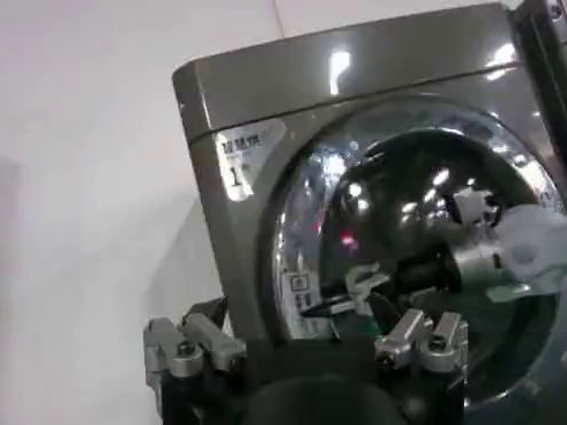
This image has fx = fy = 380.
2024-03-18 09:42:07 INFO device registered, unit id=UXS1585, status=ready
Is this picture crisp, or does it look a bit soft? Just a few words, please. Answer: Rather soft and slightly blurry
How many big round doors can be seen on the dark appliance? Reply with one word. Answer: One
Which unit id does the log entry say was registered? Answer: UXS1585
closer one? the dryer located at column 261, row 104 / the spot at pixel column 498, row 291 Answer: the spot at pixel column 498, row 291
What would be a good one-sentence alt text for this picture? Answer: A robot gripper in front of a dark grey front-loading machine with a shiny round door, against a pale wall.
